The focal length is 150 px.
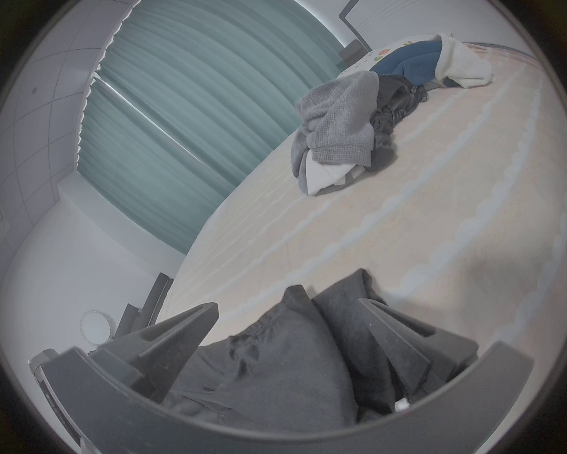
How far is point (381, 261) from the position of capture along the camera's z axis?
4.80 inches

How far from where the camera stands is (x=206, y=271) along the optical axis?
47.7 cm

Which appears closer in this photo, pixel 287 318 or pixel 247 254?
pixel 287 318

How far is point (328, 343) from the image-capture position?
102 millimetres

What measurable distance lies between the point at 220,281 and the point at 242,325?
0.559ft

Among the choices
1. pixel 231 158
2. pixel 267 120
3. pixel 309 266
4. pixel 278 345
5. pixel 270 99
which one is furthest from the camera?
pixel 231 158

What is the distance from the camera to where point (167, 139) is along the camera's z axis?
1.12m

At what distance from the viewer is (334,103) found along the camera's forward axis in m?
0.17

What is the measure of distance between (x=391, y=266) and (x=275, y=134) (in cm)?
132.6

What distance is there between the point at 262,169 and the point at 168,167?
47.25 inches

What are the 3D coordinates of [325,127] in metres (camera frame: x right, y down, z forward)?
(0.055, -0.130, 0.177)

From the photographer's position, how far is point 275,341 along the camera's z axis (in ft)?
0.44

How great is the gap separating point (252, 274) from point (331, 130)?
0.25m

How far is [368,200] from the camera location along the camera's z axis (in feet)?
0.56

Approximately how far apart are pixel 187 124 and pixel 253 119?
0.61 m

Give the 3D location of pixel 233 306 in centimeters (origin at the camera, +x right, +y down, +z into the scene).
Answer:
(-8.9, 14.0, 24.5)

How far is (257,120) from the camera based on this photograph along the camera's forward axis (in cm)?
108.2

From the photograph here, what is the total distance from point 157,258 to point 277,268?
2688mm

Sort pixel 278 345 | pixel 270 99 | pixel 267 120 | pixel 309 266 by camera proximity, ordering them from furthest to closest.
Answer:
pixel 267 120, pixel 270 99, pixel 309 266, pixel 278 345

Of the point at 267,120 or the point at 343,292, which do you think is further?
the point at 267,120

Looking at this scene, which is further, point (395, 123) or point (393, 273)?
point (395, 123)

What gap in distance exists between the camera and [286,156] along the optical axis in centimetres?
62.2

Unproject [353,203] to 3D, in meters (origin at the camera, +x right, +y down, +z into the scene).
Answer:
(0.091, -0.030, 0.188)
